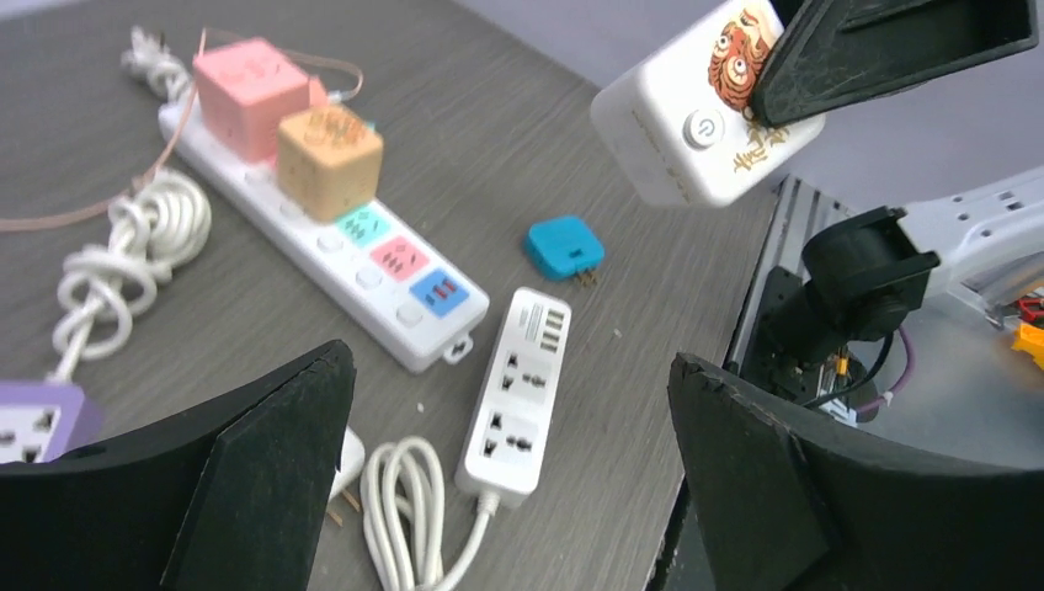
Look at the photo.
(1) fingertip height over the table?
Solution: approx. 8.8 inches
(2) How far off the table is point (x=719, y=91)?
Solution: approx. 10.8 inches
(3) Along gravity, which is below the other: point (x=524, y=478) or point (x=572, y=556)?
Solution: point (x=572, y=556)
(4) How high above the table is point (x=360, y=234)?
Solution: approx. 1.2 inches
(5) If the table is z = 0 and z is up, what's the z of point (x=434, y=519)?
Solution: approx. 1.2 inches
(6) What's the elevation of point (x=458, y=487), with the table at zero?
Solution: approx. 0.0 inches
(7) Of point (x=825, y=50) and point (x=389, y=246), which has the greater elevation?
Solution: point (x=825, y=50)
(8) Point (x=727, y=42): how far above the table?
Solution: approx. 11.3 inches
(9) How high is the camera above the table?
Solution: approx. 13.7 inches
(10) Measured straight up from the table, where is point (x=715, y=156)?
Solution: approx. 10.3 inches
